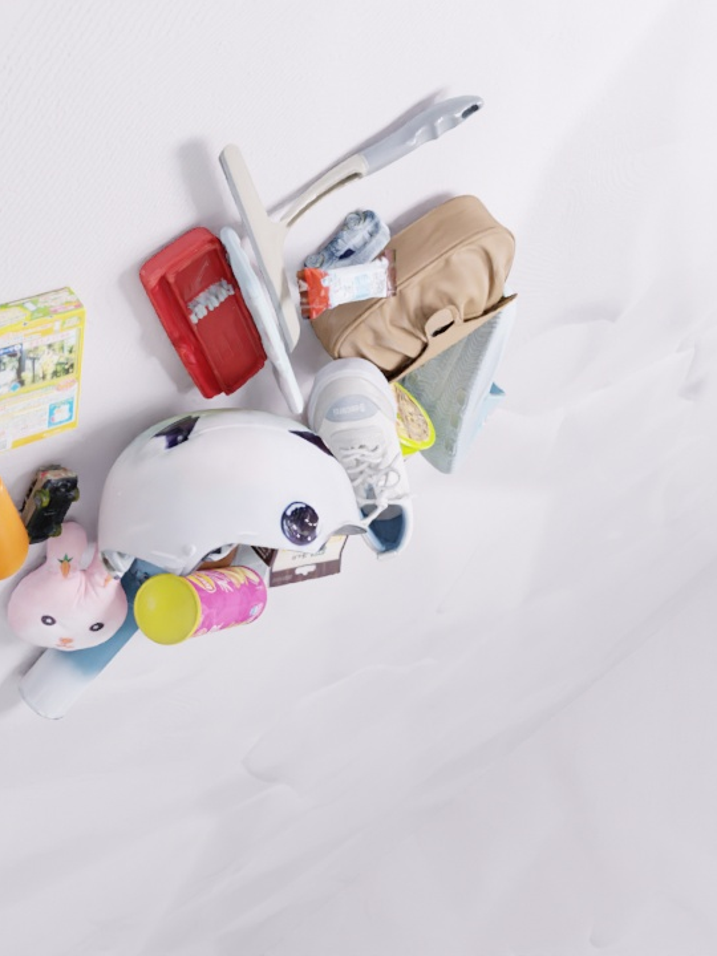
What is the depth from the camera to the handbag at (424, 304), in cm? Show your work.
Opposite edges: (331, 357), (505, 227)
Physical span across the view: about 21.0 cm
Apparent span = sqrt((505 - 331)^2 + (357 - 227)^2) = 217 px
Focal length: about 1220 px
Depth = focal length * physical span / apparent span = 1220 * 21.0 / 217 = 118.1 cm
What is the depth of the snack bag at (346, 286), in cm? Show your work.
Opposite edges: (300, 295), (395, 277)
Physical span across the view: about 8.5 cm
Apparent span = sqrt((395 - 300)^2 + (295 - 277)^2) = 97 px
Depth = focal length * physical span / apparent span = 1220 * 8.5 / 97 = 106.9 cm
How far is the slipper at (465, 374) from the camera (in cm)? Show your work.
Opposite edges: (515, 308), (421, 454)
Physical span across the view: about 19.0 cm
Apparent span = sqrt((515 - 421)^2 + (454 - 308)^2) = 174 px
Depth = focal length * physical span / apparent span = 1220 * 19.0 / 174 = 133.2 cm
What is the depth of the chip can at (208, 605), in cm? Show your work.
Opposite edges: (133, 613), (267, 598)
Physical span across the view: about 14.4 cm
Apparent span = sqrt((267 - 133)^2 + (613 - 598)^2) = 135 px
Depth = focal length * physical span / apparent span = 1220 * 14.4 / 135 = 130.1 cm
